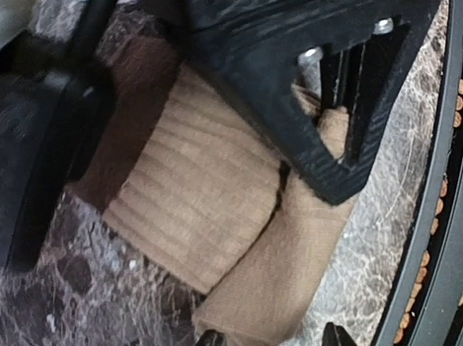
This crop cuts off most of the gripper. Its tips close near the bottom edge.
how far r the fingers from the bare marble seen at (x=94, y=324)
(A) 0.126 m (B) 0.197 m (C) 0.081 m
C

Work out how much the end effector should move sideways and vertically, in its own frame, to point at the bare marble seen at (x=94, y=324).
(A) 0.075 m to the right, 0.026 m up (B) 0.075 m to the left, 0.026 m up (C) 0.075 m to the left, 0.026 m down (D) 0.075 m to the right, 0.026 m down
C

